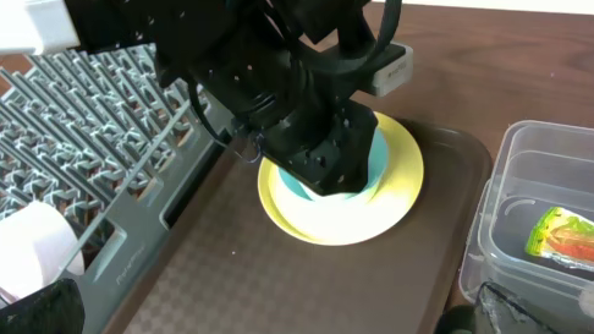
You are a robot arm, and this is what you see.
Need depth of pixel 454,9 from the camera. 593 mm.
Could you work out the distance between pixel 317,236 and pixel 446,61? 299 mm.
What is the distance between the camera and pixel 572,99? 460 mm.
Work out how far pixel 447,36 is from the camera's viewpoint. 564 mm.
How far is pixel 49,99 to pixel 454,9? 639 mm.
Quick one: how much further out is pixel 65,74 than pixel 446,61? 106 mm.
